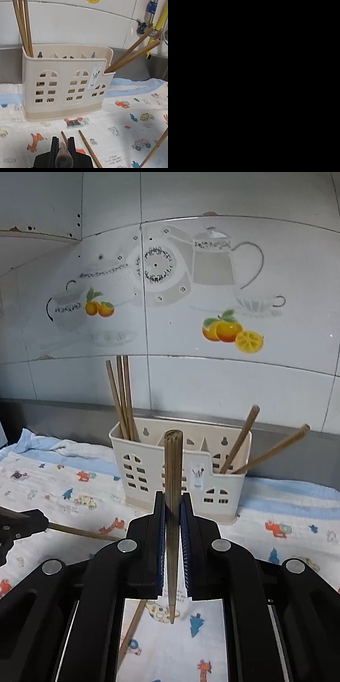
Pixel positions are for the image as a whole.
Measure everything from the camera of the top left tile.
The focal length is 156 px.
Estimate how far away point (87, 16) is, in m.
0.36
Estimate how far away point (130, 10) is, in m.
0.38
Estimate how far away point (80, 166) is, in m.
0.09
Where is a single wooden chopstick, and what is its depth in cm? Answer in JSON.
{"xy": [63, 156], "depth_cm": 9.1}
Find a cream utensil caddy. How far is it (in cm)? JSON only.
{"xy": [64, 88], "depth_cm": 28.8}
